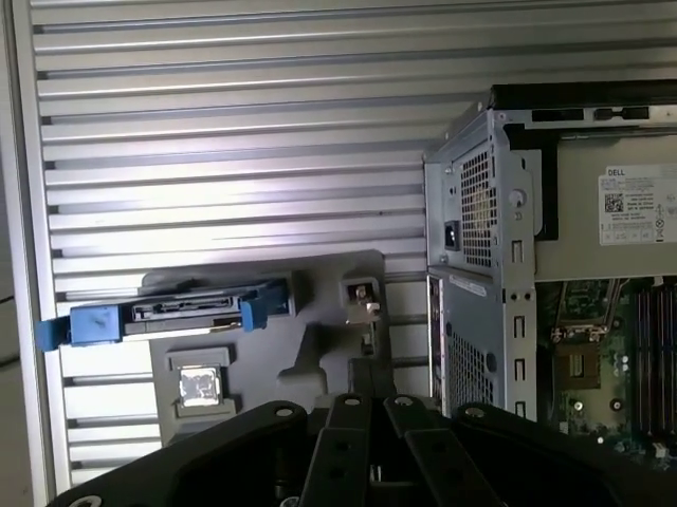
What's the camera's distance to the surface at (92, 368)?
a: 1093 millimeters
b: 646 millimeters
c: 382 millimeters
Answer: c: 382 millimeters
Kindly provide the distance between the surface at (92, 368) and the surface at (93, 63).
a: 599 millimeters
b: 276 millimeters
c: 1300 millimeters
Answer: b: 276 millimeters
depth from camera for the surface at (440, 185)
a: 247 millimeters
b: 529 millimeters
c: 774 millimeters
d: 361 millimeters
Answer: d: 361 millimeters
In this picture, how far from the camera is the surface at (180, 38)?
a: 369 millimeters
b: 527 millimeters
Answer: a: 369 millimeters
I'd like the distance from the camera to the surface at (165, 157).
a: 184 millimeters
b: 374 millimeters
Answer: b: 374 millimeters
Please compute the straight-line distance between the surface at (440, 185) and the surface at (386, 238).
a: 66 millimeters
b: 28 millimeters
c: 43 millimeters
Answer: a: 66 millimeters
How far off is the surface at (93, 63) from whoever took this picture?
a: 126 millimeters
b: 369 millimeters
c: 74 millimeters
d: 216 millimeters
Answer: b: 369 millimeters
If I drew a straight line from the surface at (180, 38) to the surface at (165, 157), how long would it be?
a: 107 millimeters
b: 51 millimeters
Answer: a: 107 millimeters
